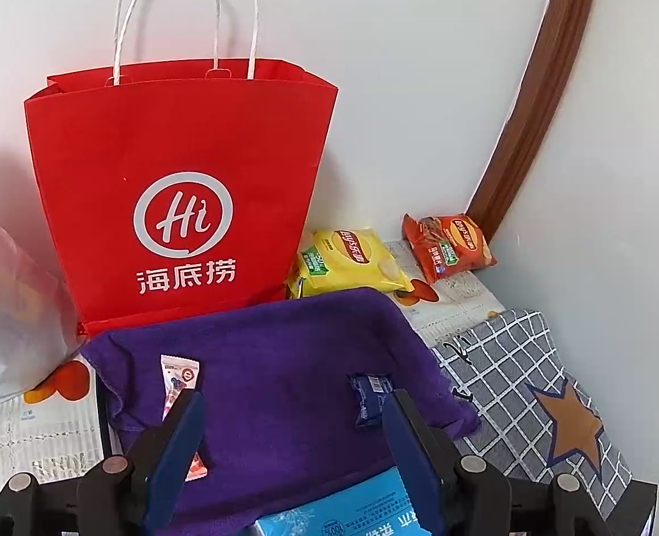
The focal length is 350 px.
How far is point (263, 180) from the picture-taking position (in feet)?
0.905

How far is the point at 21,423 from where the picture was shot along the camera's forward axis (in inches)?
8.30

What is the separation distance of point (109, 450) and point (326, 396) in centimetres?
21.5

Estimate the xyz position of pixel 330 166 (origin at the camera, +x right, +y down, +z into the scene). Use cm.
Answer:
(0.3, -13.4, 44.5)

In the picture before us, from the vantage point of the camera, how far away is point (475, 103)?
19.25 inches

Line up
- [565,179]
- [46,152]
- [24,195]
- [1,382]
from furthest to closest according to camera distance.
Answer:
[565,179]
[24,195]
[1,382]
[46,152]

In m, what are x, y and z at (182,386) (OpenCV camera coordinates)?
(-0.133, 0.106, 0.283)

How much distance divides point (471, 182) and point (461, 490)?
0.650 meters

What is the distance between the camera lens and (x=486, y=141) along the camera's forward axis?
0.566 metres

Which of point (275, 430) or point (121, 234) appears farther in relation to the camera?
point (275, 430)

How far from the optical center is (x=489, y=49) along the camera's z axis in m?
0.420

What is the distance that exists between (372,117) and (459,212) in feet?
1.115

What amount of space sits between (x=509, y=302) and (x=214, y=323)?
1.954 ft

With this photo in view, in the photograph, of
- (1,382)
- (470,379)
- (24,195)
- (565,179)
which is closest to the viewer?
(1,382)

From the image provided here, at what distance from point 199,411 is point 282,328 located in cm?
28.4

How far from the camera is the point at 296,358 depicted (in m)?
0.362

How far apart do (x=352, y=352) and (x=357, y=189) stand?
0.237 meters

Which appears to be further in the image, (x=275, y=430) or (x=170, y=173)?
(x=275, y=430)

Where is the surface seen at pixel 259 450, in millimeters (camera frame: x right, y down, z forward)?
(-60, 161, 274)

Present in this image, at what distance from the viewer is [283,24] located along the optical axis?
285mm

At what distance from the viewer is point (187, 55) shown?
26.1 centimetres

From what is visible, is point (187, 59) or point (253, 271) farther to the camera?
point (253, 271)

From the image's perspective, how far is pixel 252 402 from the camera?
311 millimetres
